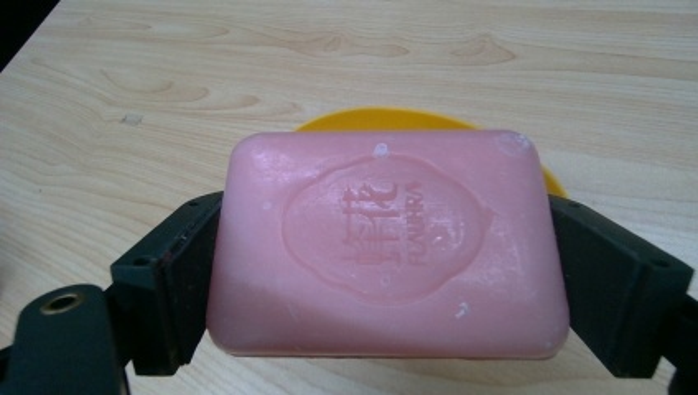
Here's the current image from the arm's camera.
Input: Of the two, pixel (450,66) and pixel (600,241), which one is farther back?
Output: Probably pixel (450,66).
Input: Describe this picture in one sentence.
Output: A pink bar of soap is held between two dark gripper fingers above a light wooden surface, with a round yellow object partly hidden behind it.
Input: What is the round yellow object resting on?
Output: It is resting on the light wooden surface.
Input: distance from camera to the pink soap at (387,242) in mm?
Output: 75mm, roughly.
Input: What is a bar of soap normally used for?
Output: It is used for washing hands and the body.
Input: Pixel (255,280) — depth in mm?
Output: About 76mm from the camera.
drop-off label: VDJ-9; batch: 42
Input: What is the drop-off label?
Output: VDJ-9
